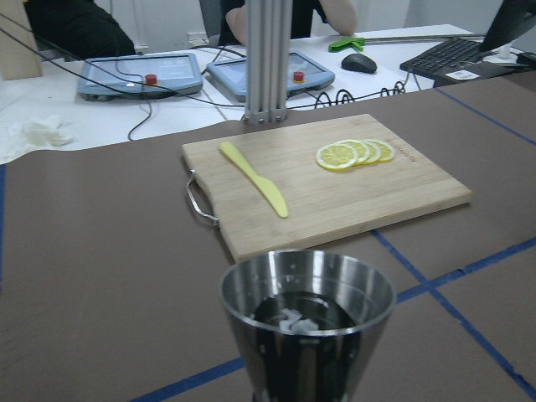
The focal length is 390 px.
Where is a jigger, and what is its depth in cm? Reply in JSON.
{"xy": [307, 310], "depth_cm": 12.8}
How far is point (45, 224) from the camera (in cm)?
45.0
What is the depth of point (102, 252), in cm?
42.0
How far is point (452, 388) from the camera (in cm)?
32.3
